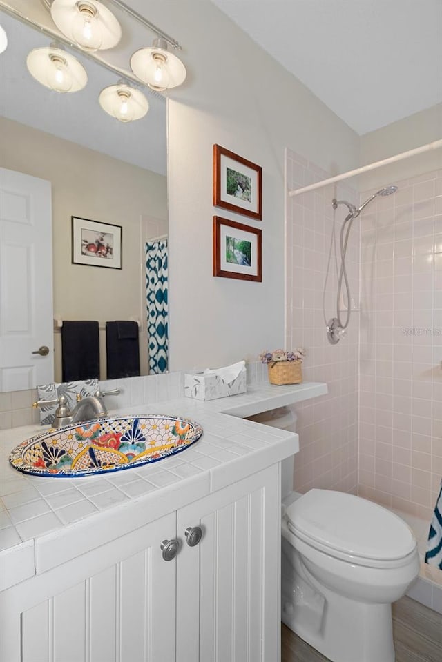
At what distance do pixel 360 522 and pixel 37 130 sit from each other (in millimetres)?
1665

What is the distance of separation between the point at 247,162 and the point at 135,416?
4.13 ft

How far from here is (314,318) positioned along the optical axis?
6.86 ft

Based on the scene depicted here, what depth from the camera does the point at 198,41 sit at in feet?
4.67

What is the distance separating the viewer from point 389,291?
2.32 m

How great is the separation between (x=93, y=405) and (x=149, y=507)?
48cm

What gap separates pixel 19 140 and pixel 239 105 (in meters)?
1.04

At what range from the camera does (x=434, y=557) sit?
911mm

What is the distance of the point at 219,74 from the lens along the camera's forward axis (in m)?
1.52

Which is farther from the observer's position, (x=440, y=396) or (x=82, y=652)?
(x=440, y=396)

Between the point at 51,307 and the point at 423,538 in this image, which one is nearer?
the point at 51,307

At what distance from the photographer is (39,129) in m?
1.03

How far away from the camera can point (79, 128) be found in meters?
1.11

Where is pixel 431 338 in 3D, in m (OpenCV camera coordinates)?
(1.29, 0.05, 2.14)

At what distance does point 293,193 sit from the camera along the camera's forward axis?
6.16ft

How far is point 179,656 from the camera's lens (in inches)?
28.5

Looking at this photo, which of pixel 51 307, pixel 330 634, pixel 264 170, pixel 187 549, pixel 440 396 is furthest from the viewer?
pixel 440 396

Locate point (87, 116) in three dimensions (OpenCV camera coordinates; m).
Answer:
(-0.43, -0.70, 1.13)

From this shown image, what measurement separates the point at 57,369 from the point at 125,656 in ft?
2.38

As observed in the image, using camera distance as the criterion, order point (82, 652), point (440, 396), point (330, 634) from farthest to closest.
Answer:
point (440, 396) > point (330, 634) > point (82, 652)

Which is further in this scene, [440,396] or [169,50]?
[440,396]

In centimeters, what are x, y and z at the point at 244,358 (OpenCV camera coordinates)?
(11, 13, 166)

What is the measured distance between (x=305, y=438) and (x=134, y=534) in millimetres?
1518
